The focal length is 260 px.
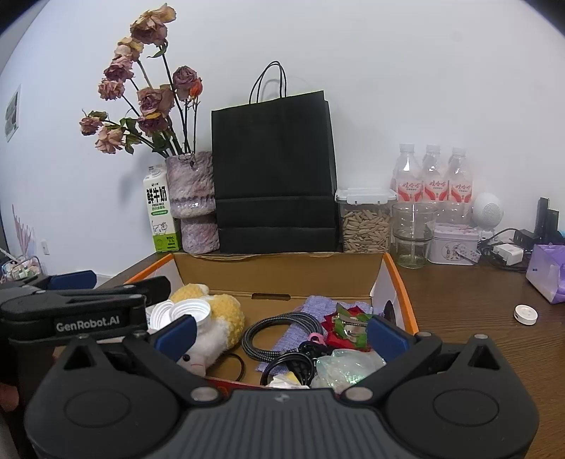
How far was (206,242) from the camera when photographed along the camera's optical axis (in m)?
0.613

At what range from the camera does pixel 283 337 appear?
0.294 meters

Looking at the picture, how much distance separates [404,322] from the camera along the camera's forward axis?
20.1 centimetres

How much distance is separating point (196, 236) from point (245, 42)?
1.698 feet

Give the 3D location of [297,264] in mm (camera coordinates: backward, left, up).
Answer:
(-365, -20, -14)

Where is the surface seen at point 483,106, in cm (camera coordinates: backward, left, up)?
(-40.3, -46.7, 34.6)

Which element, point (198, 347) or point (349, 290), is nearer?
point (198, 347)

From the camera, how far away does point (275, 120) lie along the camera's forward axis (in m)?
0.465

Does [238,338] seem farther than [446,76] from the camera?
No

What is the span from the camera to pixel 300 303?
36.8 cm

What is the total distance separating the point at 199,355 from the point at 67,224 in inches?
48.44

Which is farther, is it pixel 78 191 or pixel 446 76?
pixel 78 191

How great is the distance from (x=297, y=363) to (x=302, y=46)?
644mm

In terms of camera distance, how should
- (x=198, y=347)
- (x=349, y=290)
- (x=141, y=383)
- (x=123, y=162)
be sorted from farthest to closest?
1. (x=123, y=162)
2. (x=349, y=290)
3. (x=198, y=347)
4. (x=141, y=383)

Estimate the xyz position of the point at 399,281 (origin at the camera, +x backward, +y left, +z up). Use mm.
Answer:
(-253, -121, -28)

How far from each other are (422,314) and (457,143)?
0.422 meters

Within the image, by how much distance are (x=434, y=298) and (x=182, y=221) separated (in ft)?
1.844

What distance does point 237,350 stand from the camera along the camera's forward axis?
0.892 ft

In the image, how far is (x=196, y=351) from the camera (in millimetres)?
220

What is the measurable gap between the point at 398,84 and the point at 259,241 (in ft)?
1.569

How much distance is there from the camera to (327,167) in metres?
0.462

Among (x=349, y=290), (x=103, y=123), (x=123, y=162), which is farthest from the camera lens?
(x=123, y=162)

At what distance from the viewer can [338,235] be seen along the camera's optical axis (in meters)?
0.520
